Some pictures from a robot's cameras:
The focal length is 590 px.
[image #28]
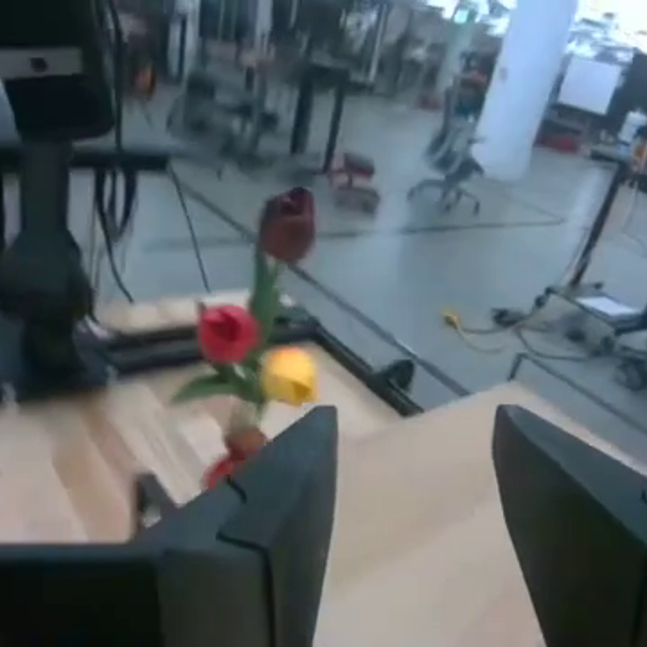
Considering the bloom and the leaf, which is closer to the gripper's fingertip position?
the bloom

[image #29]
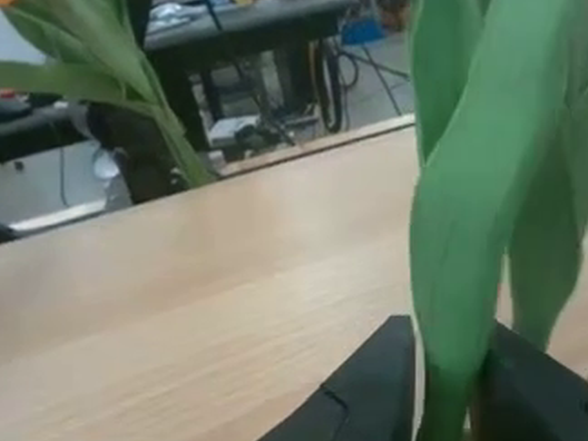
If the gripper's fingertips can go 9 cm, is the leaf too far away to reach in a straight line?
no

